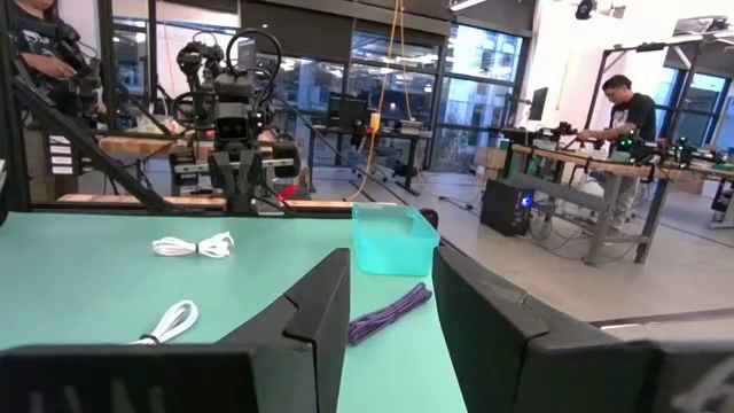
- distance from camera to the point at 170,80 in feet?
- ~11.2ft
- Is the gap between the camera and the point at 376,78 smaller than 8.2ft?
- nope
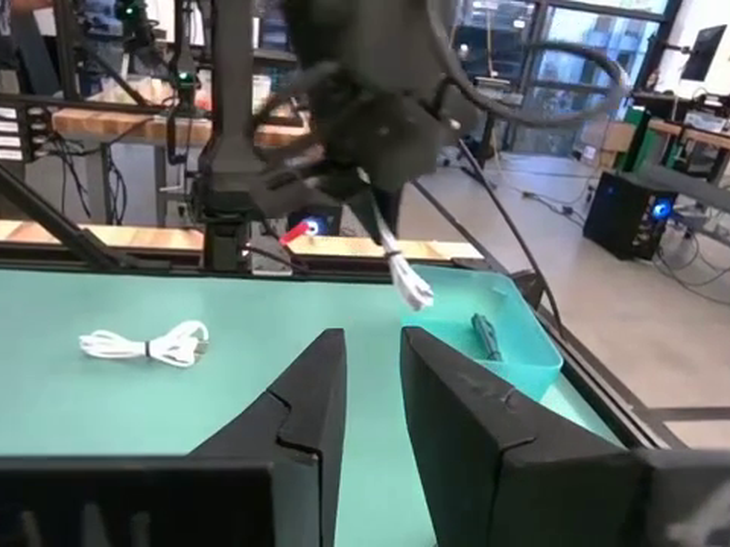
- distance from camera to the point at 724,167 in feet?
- ~11.1ft
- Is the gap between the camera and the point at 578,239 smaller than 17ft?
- yep
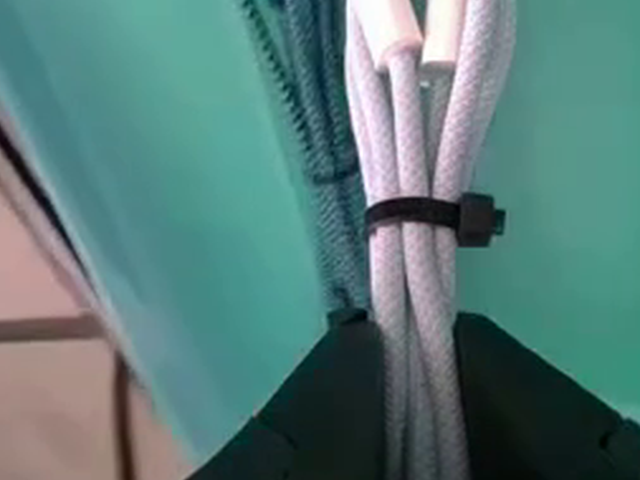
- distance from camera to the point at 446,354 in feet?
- ~0.3ft
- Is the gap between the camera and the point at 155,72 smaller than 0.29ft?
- nope
